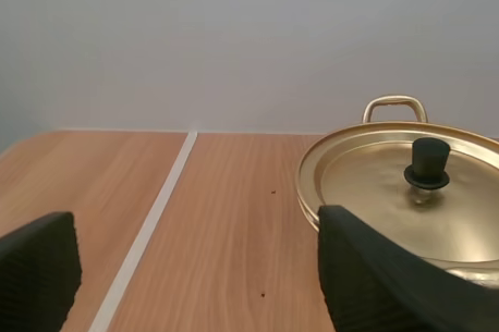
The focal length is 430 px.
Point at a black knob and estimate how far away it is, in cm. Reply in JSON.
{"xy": [425, 174], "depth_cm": 27.1}
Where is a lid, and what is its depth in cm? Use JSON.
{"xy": [461, 199], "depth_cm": 26.3}
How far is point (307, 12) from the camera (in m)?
0.443
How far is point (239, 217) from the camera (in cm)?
38.7
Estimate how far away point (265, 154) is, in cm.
48.7
